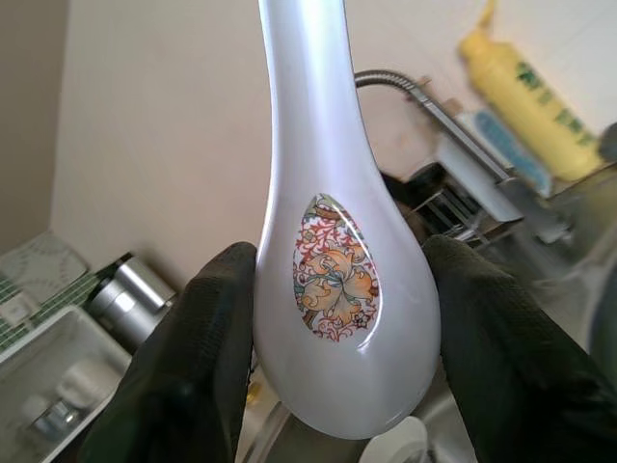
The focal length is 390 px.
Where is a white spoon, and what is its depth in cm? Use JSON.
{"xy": [337, 242], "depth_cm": 9.0}
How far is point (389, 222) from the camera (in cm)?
9.0
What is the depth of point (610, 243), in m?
0.31
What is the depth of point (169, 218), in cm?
88.5
